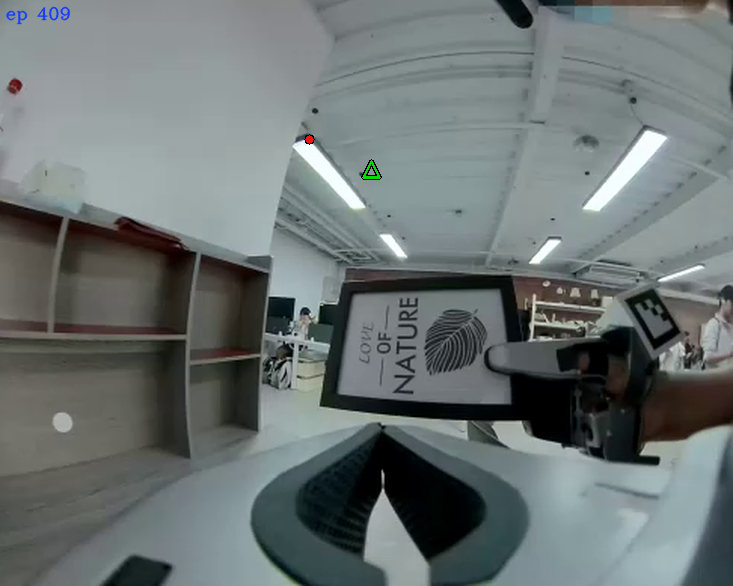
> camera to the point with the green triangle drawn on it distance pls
That's 2.63 metres.
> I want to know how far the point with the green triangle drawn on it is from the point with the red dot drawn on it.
They're about 1.16 metres apart.
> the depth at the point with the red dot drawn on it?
The camera is 1.63 metres from the point with the red dot drawn on it.
